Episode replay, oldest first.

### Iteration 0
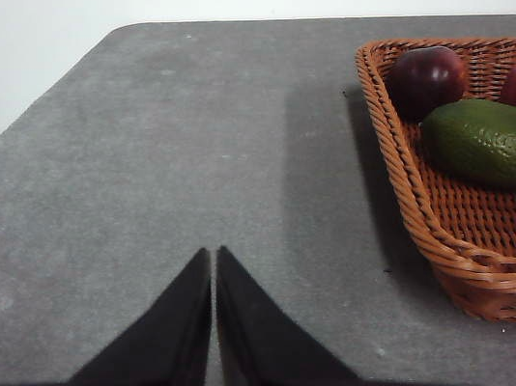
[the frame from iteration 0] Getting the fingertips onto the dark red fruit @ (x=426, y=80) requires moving 16.9 centimeters to the right, 0.3 centimeters up and 24.7 centimeters forward.

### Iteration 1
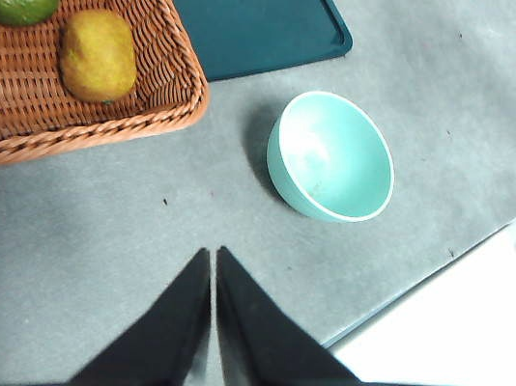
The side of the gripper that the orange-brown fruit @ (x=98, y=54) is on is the left.
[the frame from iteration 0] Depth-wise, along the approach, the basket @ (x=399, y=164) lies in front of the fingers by 12.6 centimeters.

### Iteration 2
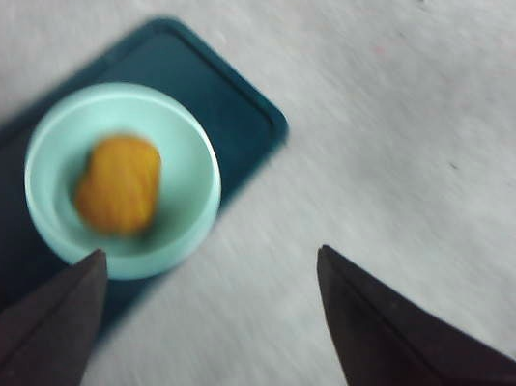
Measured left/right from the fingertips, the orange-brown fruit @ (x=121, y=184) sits 6.4 centimeters to the left.
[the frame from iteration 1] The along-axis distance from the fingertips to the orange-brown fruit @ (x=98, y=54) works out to 21.3 centimeters.
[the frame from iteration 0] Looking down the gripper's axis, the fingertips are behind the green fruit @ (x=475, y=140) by 16.3 centimeters.
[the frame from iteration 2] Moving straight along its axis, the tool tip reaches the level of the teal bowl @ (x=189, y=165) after 18.9 centimeters.
